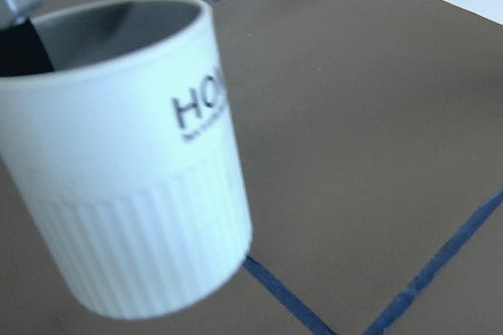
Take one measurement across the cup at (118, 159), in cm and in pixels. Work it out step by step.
Real span: about 8.6 cm
Edges: (25, 202), (229, 109)
Apparent span = sqrt((229 - 25)^2 + (202 - 109)^2) = 224 px
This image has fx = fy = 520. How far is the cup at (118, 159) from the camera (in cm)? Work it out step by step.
Depth = focal length * real span / apparent span = 520 * 8.6 / 224 = 20.0 cm
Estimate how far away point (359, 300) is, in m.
0.337
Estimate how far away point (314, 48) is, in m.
0.556
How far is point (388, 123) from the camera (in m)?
0.466
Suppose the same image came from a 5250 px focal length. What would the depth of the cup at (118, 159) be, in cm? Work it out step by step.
Depth = focal length * real span / apparent span = 5250 * 8.6 / 224 = 201.6 cm
